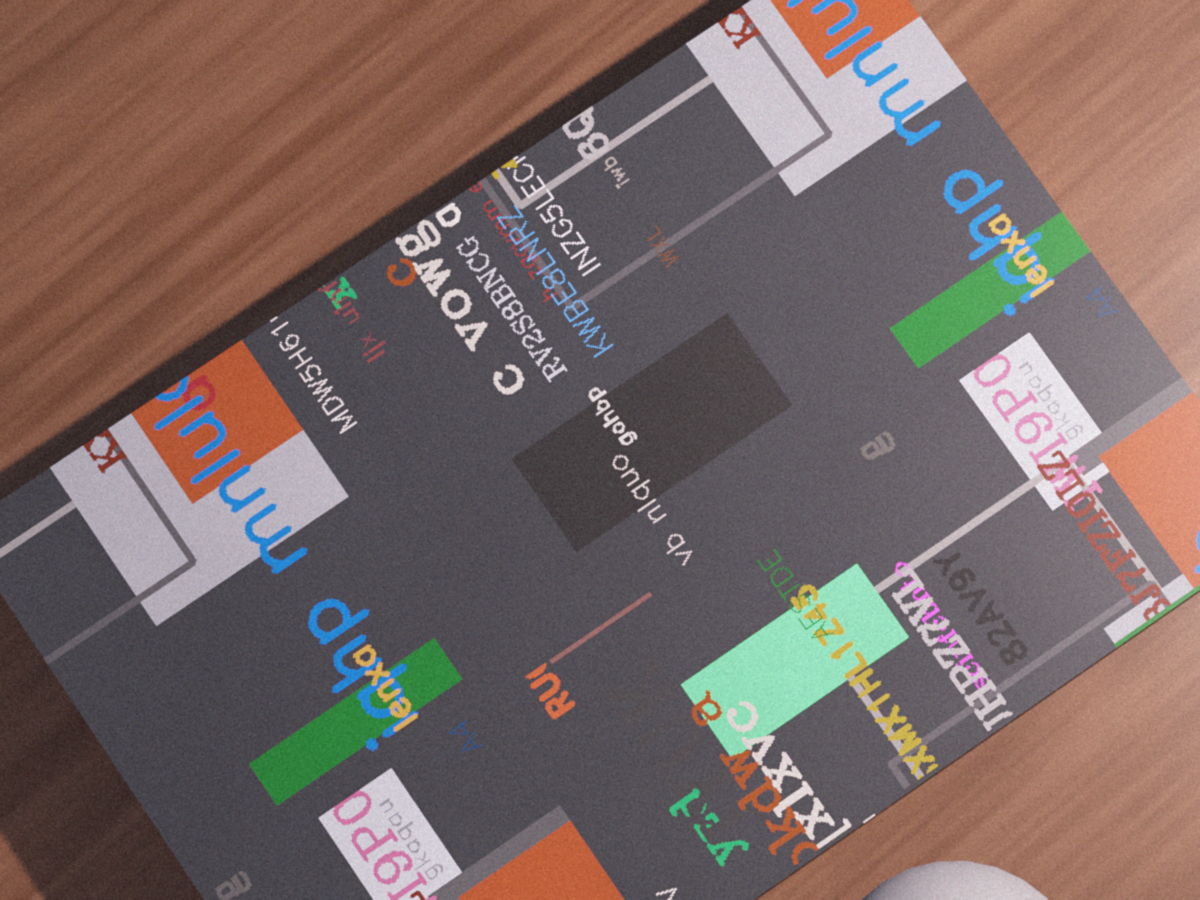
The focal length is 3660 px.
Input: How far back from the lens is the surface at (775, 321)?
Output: About 814 mm.
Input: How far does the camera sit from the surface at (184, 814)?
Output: About 795 mm.
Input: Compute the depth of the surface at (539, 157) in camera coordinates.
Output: About 820 mm.
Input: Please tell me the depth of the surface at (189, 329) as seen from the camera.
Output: About 843 mm.
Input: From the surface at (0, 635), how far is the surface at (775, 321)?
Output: About 190 mm.
